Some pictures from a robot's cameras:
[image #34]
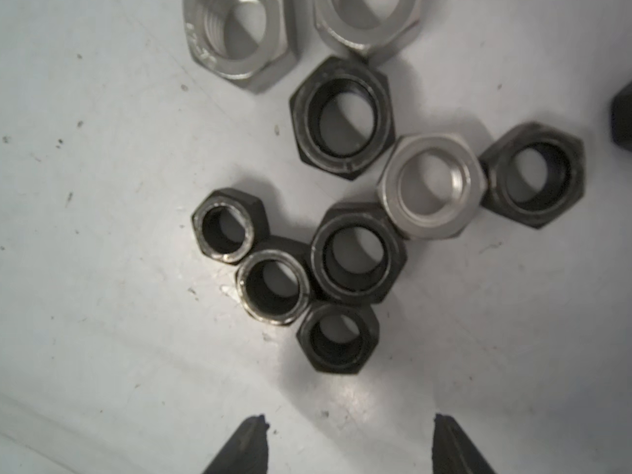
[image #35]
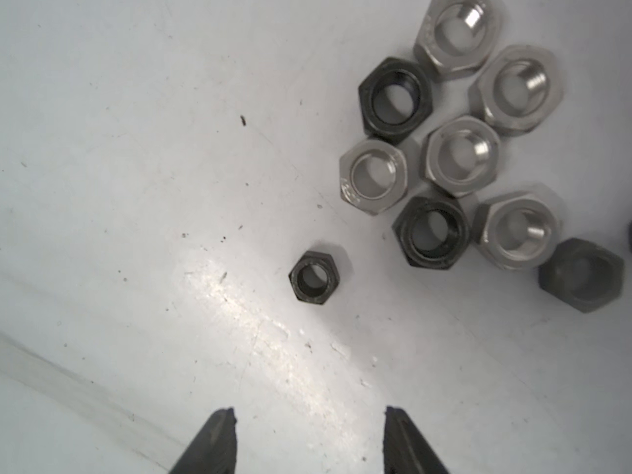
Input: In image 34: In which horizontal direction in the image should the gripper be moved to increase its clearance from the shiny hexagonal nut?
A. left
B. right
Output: A.
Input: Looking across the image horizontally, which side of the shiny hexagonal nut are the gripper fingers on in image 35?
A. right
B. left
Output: B.
